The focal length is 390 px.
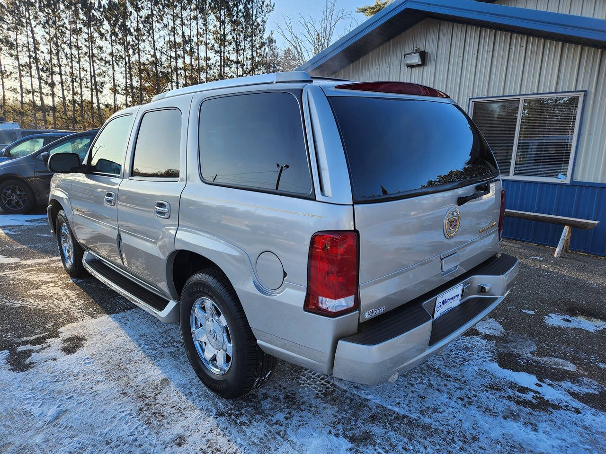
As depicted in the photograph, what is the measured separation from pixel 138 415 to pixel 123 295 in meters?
1.15

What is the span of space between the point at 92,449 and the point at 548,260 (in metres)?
6.34

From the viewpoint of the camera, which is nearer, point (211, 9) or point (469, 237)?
point (469, 237)

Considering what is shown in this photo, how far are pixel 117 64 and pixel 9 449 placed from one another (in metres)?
31.9

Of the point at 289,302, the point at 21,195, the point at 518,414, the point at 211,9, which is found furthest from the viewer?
the point at 211,9

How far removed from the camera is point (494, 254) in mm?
2984

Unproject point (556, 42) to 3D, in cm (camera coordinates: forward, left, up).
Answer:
(653, -428, 311)

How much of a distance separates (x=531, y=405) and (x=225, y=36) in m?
30.4

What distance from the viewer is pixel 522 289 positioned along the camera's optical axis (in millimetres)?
4656

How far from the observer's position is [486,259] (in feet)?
9.45

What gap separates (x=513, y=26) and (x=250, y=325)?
6.93m

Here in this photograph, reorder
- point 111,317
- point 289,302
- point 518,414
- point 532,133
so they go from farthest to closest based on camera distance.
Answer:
1. point 532,133
2. point 111,317
3. point 518,414
4. point 289,302

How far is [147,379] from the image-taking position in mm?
2742

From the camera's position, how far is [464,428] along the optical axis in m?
2.29

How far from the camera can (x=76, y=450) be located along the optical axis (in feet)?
6.91

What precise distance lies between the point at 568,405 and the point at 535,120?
5974 millimetres

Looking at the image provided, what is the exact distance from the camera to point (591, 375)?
113 inches

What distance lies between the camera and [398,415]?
2400mm

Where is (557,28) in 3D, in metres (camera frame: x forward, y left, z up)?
(5.77, -3.79, 2.96)

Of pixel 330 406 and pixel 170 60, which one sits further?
pixel 170 60

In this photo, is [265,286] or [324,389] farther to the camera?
[324,389]

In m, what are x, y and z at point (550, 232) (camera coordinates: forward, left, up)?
(6.94, -4.44, -0.10)

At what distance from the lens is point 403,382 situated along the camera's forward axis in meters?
2.74
